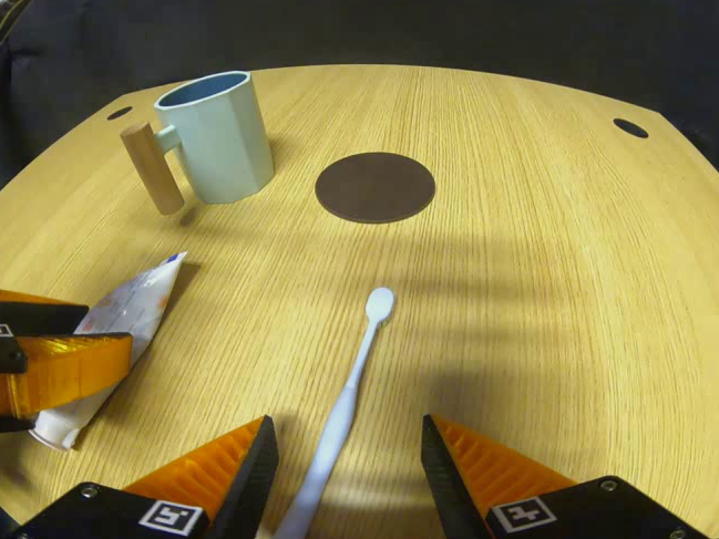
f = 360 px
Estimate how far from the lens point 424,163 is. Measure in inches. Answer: About 11in.
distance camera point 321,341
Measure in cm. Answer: The camera is 18cm from point 321,341.
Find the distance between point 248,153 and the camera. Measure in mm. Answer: The depth is 243mm.
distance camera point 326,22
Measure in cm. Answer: Roughly 42cm.
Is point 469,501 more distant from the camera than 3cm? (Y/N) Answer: Y
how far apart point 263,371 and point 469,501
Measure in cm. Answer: Roughly 13cm.
